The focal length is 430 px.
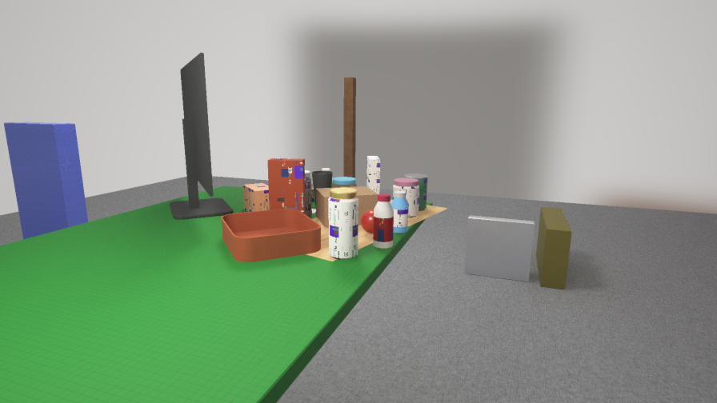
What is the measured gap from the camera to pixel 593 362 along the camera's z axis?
193.9cm

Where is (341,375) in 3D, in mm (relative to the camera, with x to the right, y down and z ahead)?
(-74, 745, 1830)

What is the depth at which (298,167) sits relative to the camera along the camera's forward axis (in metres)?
1.12

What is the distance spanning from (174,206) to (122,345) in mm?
815

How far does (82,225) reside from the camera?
1.16m

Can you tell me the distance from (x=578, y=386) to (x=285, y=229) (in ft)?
4.78

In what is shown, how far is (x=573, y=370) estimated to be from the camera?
6.162 feet

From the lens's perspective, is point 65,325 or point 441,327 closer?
point 65,325

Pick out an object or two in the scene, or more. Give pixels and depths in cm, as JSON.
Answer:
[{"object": "box", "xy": [256, 197], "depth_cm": 124.4}, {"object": "bottle", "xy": [383, 222], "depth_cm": 98.0}, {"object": "jar", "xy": [343, 223], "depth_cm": 89.1}]

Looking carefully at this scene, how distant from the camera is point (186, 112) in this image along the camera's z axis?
55.97 inches

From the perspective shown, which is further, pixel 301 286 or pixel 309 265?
pixel 309 265

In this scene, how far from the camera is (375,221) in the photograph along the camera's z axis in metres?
0.99

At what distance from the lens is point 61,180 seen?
2251mm

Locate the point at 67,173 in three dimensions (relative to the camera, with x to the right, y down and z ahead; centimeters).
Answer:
(-155.1, -14.7, 227.9)

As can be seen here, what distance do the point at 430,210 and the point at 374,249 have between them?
428 mm

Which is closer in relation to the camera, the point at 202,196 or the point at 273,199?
the point at 273,199

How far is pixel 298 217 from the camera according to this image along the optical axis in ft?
3.66

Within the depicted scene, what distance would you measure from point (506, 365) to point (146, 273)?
1631 millimetres
